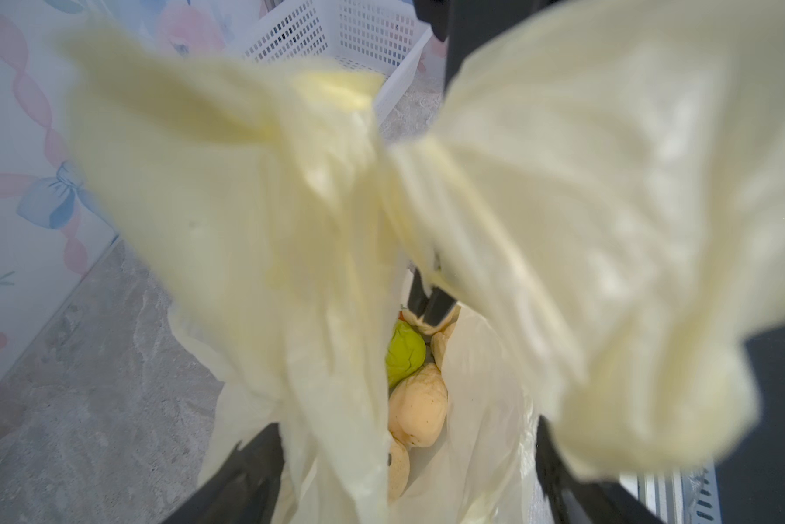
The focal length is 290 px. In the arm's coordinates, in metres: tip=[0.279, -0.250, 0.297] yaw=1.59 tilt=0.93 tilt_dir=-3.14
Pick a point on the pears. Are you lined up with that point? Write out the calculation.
Pears: at (418, 411)
Spot straight below the gripper: (410, 425)
Error right in the image ~ 0.008 m
Error up in the image ~ 0.012 m
Image right, in the arm's axes = (cos(yaw), sin(yaw)) = (cos(1.59), sin(1.59)) = (-0.019, 1.000)
Image up, in the arm's axes = (-sin(yaw), cos(yaw)) = (-1.000, -0.019)
Move = error right * image right + error up * image up = 0.008 * (-0.019, 1.000) + 0.012 * (-1.000, -0.019) = (-0.012, 0.008) m
Target = tip + move = (0.279, -0.250) + (-0.012, 0.008) = (0.267, -0.242) m
Distance to move = sqrt((-0.012)**2 + 0.008**2) = 0.014 m
Lined up (within 0.02 m)? 0.014 < 0.02, so yes
